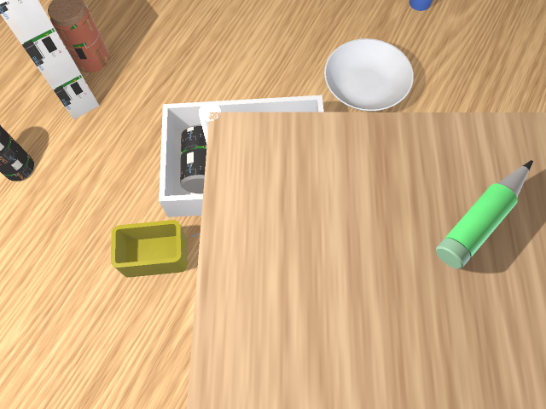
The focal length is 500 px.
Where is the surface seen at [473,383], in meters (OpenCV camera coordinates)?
(0.113, 0.101, 0.285)

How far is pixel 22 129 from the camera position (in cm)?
100.5

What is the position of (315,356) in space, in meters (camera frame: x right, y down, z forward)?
(0.025, 0.089, 0.292)

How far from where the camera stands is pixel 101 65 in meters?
1.046

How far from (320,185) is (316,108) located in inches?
25.21

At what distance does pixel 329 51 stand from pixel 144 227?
1.794 ft

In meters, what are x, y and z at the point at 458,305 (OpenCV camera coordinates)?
(0.111, 0.061, 0.303)

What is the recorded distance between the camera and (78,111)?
100.0cm

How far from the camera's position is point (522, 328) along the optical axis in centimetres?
29.7

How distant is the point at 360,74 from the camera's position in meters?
1.041

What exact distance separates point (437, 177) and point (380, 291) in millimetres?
88

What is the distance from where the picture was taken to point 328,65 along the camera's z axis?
1.012m

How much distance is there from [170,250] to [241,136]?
587mm

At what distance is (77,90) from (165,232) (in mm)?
336

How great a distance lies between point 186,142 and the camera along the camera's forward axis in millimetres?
908

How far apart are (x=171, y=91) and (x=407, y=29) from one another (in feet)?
1.722

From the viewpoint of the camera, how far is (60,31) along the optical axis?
3.078 ft

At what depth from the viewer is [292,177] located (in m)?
0.337
